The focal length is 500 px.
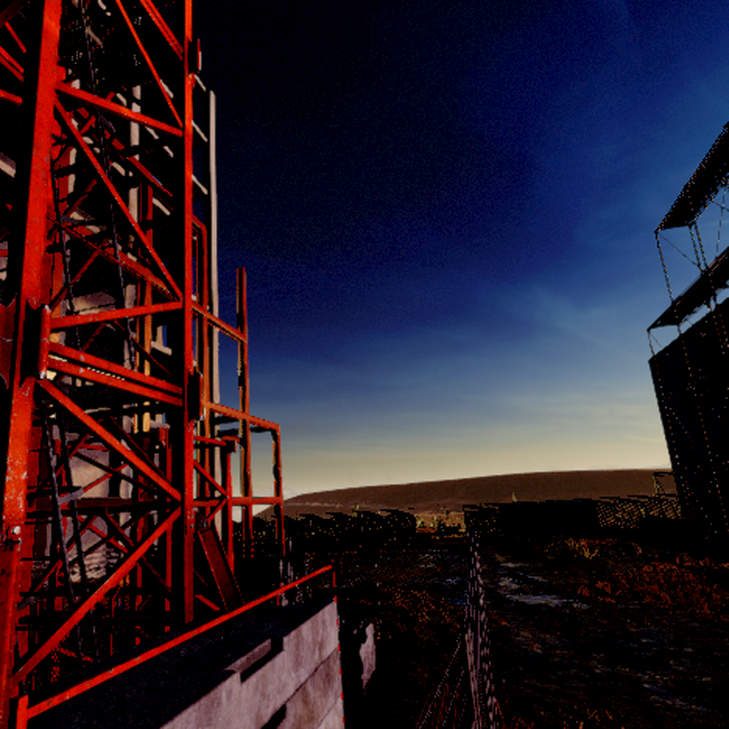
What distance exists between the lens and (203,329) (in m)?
20.9

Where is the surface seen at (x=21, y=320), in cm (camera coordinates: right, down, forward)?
(-268, -34, 363)

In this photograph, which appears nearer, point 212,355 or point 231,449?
point 231,449

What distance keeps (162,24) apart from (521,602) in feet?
57.0

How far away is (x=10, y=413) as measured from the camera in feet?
11.2

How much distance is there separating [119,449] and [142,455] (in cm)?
127

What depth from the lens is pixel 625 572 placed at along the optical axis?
21071 mm

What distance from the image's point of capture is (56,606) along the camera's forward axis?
8.40 metres

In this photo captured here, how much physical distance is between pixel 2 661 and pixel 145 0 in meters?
7.40

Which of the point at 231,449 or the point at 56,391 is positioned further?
the point at 231,449

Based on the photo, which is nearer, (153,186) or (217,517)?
(153,186)

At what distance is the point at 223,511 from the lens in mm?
10549

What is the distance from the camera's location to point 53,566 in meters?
5.65

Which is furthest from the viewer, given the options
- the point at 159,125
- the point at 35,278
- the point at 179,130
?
the point at 179,130

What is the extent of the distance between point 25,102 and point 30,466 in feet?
14.2

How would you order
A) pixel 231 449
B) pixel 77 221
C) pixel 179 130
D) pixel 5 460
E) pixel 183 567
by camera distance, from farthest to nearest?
pixel 231 449, pixel 179 130, pixel 77 221, pixel 183 567, pixel 5 460

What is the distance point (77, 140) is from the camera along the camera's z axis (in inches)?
183

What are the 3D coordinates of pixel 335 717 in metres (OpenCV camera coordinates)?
(-0.34, 3.88, 5.30)

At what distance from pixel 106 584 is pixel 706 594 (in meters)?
17.8

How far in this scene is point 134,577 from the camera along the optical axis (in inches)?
418

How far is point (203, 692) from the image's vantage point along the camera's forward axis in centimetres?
304

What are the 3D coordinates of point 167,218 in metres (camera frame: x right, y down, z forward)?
(-2.67, -1.94, 6.52)

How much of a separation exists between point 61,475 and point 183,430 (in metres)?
5.14
